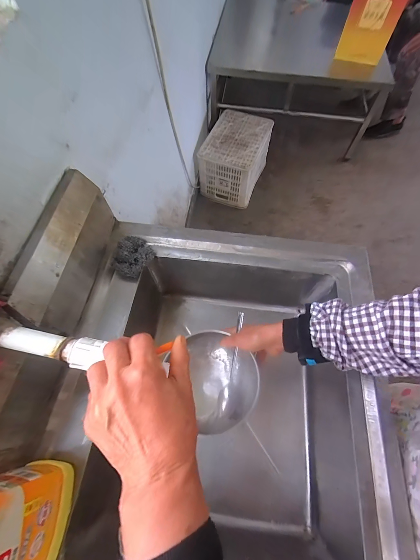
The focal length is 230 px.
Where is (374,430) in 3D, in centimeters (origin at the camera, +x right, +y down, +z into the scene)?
(26.5, 24.3, 34.4)

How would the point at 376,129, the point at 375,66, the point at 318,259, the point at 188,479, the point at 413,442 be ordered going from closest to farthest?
the point at 188,479
the point at 413,442
the point at 318,259
the point at 375,66
the point at 376,129

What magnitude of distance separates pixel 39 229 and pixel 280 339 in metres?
0.420

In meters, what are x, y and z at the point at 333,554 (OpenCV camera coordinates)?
(0.207, 0.457, 0.344)

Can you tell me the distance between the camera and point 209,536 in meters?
0.153

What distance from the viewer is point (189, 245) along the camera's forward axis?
52.6cm

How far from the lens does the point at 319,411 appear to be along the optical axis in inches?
18.49

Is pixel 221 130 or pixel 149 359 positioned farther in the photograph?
pixel 221 130

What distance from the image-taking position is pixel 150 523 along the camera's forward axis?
143 mm

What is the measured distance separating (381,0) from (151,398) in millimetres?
2166

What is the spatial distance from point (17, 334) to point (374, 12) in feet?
6.967

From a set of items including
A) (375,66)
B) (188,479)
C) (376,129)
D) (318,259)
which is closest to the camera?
(188,479)

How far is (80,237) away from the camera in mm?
436

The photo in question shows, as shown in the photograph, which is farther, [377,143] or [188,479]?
[377,143]

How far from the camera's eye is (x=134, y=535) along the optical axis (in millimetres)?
144

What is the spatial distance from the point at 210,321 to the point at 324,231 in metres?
1.185

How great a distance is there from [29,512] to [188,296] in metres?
0.490

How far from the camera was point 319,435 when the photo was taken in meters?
0.454

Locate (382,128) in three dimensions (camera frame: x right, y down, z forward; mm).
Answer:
(1362, -1176, 1869)

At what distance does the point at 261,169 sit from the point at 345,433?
164.3 cm

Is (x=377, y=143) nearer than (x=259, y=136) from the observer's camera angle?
No

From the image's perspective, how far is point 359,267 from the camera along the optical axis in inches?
18.91

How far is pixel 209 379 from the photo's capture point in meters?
0.458
